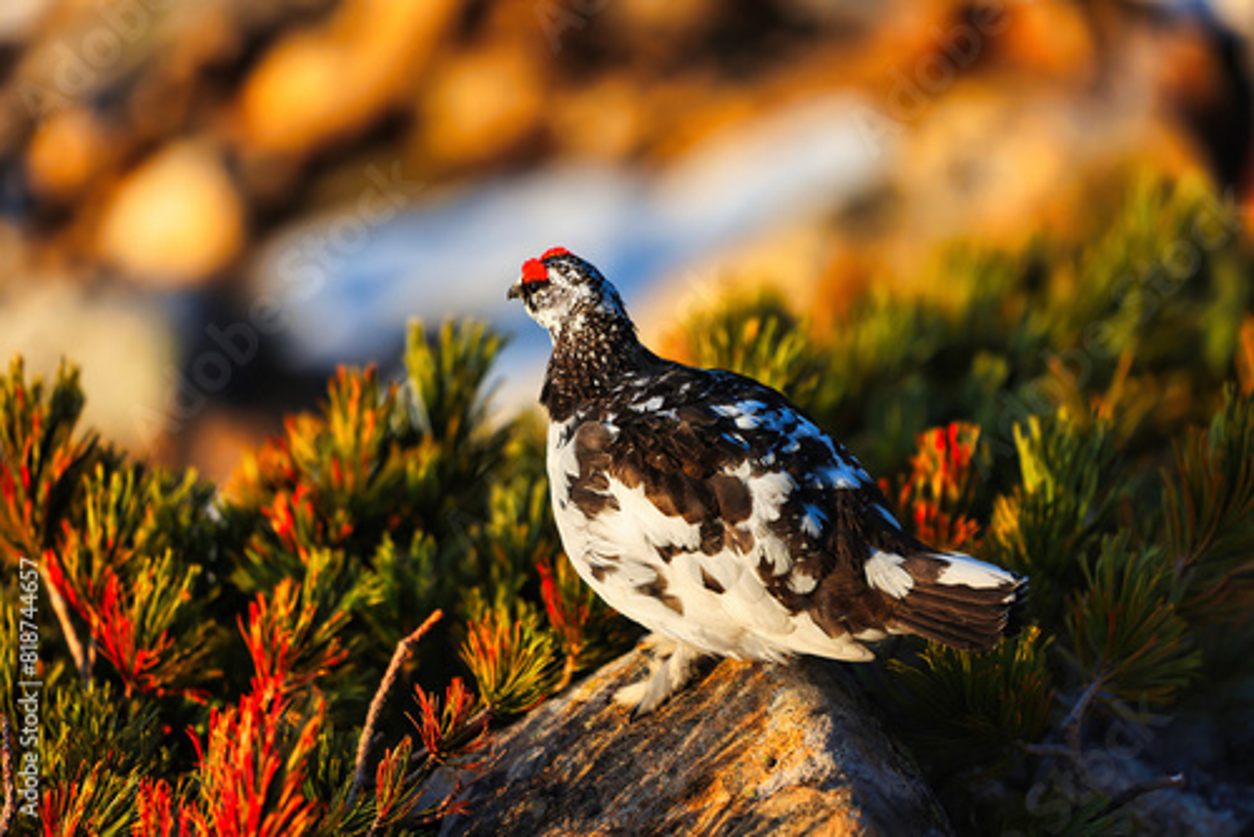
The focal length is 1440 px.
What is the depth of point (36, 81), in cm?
274.2
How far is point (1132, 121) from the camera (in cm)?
210.8
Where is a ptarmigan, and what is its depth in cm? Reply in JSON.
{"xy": [726, 504], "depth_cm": 77.6}
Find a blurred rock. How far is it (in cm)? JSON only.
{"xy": [174, 219], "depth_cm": 299.8}
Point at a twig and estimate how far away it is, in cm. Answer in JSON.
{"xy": [382, 700], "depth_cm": 68.8}
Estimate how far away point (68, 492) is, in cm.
89.5
